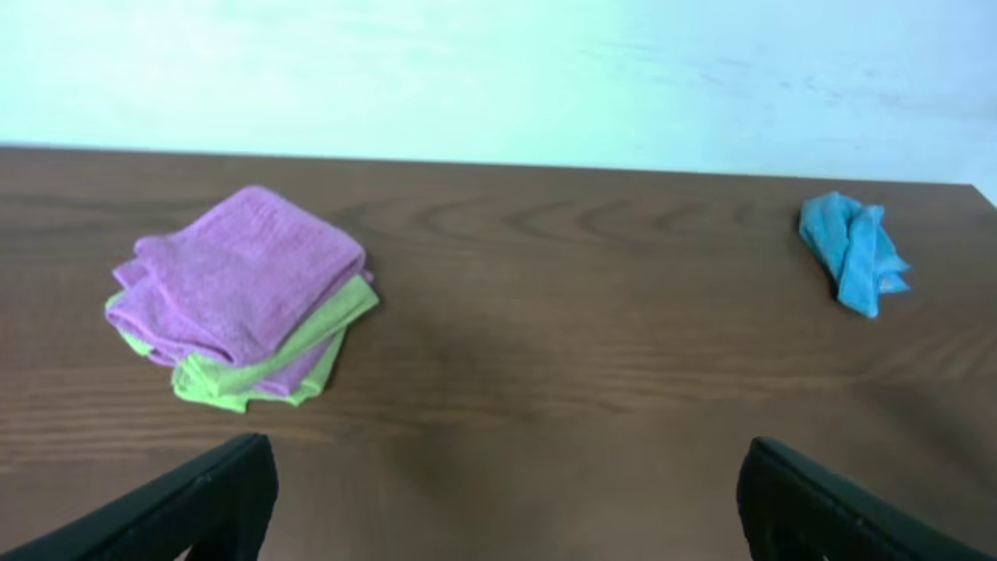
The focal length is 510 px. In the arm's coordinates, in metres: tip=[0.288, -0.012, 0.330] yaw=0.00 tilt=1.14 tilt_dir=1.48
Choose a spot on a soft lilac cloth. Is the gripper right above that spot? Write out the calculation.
Soft lilac cloth: at (226, 281)
Going straight down, the gripper lands: below the image
Offset right in the image ≈ -0.164 m
Offset up in the image ≈ 0.204 m
Image right, in the arm's axes = (cos(yaw), sin(yaw)) = (cos(0.00), sin(0.00)) = (1.000, 0.000)
Image up, in the arm's axes = (-sin(yaw), cos(yaw)) = (0.000, 1.000)
Move = offset right × image right + offset up × image up = -0.164 × (1.000, 0.000) + 0.204 × (0.000, 1.000) = (-0.164, 0.204) m
Target = tip + move = (0.288, -0.012) + (-0.164, 0.204) = (0.124, 0.192) m
Length of the move = √((-0.164)² + 0.204²) = 0.262 m
Lined up (within 0.02 m)? 0.262 ≥ 0.02, so no
